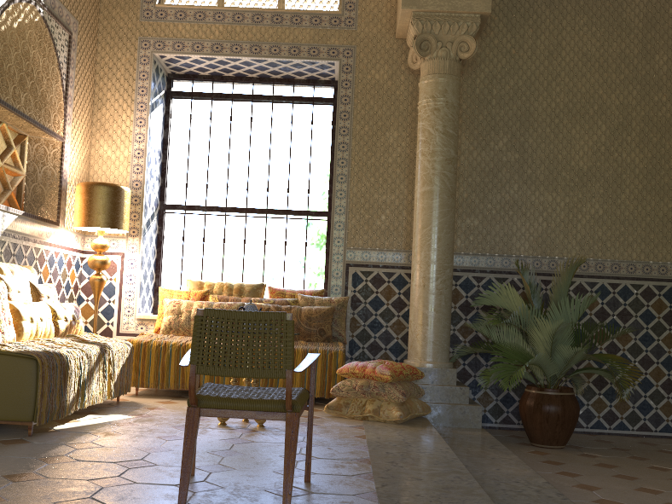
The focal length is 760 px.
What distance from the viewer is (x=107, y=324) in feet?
36.5

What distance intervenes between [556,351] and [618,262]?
2.73 m

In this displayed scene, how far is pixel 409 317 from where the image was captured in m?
10.4

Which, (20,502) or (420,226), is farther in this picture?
(420,226)

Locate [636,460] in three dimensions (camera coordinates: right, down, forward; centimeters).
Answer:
(359, 249, 900)

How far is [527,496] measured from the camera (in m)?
6.05

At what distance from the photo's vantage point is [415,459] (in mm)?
6432

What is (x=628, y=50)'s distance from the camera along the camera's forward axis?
11.4 metres

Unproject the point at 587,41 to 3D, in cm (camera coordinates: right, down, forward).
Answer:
(374, -313, 1138)

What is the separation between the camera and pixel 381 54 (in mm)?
11400

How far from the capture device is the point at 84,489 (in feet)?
15.7

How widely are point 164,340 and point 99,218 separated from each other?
73.6 inches

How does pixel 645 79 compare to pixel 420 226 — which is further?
pixel 645 79

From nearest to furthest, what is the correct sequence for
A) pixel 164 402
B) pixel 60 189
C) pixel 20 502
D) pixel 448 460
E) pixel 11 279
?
pixel 20 502 → pixel 448 460 → pixel 11 279 → pixel 164 402 → pixel 60 189

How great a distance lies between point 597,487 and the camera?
24.2 ft

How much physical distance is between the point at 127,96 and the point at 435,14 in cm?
469

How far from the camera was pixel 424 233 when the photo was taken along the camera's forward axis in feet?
33.8

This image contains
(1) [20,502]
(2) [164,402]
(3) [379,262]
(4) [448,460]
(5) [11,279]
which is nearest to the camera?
(1) [20,502]

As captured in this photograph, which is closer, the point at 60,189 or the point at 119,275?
the point at 60,189

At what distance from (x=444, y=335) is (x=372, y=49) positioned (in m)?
4.43

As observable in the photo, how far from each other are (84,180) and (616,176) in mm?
7847

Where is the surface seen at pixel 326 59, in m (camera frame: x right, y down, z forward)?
(-0.15, -2.89, 11.40)

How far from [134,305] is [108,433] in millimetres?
4437
